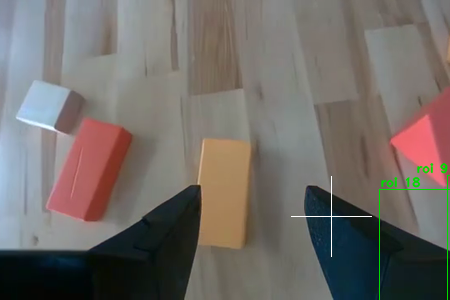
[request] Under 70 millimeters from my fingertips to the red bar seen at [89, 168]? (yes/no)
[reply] No
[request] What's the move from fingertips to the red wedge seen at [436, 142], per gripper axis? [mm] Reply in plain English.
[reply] Reaching the red wedge seen at [436, 142] means the fingers travel 94 millimeters to the right, 14 millimeters up and 34 millimeters forward.
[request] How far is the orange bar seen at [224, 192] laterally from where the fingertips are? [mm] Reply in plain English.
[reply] The left-right offset of the orange bar seen at [224, 192] with respect to the end effector is 15 millimeters to the left.
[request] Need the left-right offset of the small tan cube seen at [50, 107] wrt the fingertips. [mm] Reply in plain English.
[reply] The side offset from the fingertips to the small tan cube seen at [50, 107] works out to 134 millimeters to the left.
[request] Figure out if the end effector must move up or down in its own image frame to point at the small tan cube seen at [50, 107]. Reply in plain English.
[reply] For the fingers to point right at the small tan cube seen at [50, 107], the wrist-cam view says move up.
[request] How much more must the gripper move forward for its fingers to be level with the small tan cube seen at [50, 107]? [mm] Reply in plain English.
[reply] Counting only the direction the gripper points, the small tan cube seen at [50, 107] is ahead of the jaw tips by 83 millimeters.
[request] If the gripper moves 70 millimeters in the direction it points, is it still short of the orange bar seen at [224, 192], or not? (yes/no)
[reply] No
